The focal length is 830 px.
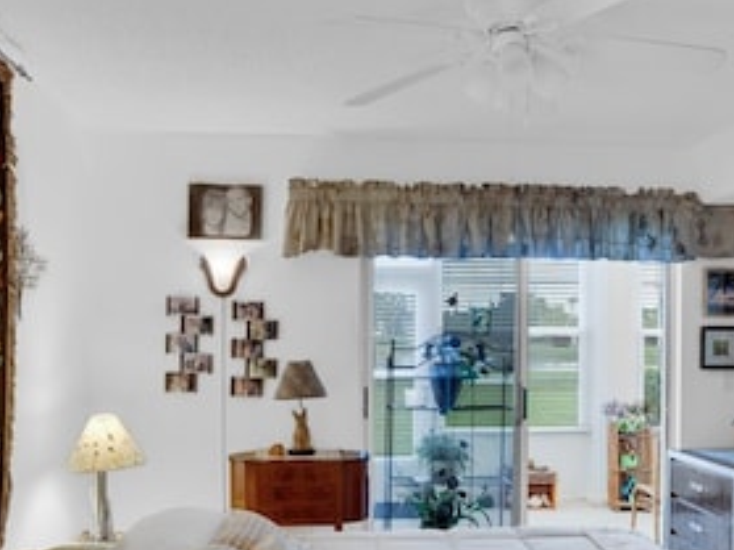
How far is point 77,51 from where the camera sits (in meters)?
3.29

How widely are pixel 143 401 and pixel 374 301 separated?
4.49 ft

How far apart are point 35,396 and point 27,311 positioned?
0.38 meters

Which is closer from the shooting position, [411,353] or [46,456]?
[46,456]

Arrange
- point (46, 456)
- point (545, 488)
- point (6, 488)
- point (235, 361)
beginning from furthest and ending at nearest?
point (545, 488) > point (235, 361) > point (46, 456) > point (6, 488)

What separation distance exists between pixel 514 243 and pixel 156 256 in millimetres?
1939

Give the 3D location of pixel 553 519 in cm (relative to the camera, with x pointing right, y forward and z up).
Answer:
(150, 651, -197)

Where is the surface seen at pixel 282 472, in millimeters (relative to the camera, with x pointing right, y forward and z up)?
(-413, 4047, -981)

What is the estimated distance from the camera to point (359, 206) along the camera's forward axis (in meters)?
4.47

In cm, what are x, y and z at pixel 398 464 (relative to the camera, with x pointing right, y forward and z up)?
(18, 465, -108)

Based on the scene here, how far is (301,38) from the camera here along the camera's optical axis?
307cm

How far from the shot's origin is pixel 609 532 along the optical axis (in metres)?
3.28

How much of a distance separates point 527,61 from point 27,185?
2.24 metres

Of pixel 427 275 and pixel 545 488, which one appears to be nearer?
pixel 427 275

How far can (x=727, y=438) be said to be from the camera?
190 inches

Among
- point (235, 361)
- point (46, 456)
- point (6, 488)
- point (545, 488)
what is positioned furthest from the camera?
point (545, 488)

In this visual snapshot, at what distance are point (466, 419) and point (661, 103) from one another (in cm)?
198

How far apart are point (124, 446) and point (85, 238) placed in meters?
1.39

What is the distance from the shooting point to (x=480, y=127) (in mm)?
4326

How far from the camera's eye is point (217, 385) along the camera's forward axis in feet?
14.6

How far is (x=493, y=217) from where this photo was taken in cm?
456

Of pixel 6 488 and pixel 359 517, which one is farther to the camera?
pixel 359 517

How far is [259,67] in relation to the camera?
3404mm
